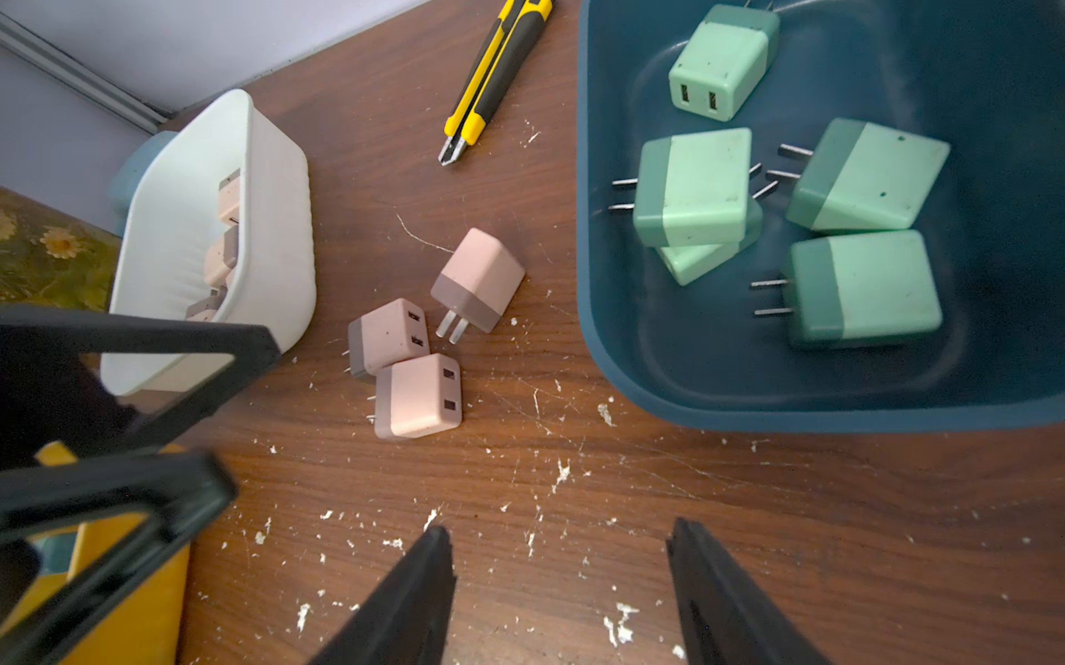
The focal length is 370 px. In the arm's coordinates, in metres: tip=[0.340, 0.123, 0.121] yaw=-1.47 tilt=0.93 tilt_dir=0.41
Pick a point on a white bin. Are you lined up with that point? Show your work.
White bin: at (276, 230)
Where the gripper would land if lowered vertically: (629, 528)
Error right in the picture ~ -0.259 m
Error up in the picture ~ 0.199 m
Picture right, in the arm's axes = (cos(yaw), sin(yaw)) = (cos(-1.47), sin(-1.47)) = (0.101, -0.995)
Picture up, in the arm's axes = (-sin(yaw), cos(yaw)) = (0.995, 0.101)
Move = error right * picture right + error up * picture up = -0.259 * (0.101, -0.995) + 0.199 * (0.995, 0.101) = (0.172, 0.278) m
New position = tip + move = (0.340, 0.123) + (0.172, 0.278) = (0.512, 0.401) m
Length of the move = sqrt(0.172**2 + 0.278**2) = 0.327 m
Lined up (within 0.02 m)? 0.327 >= 0.02, so no
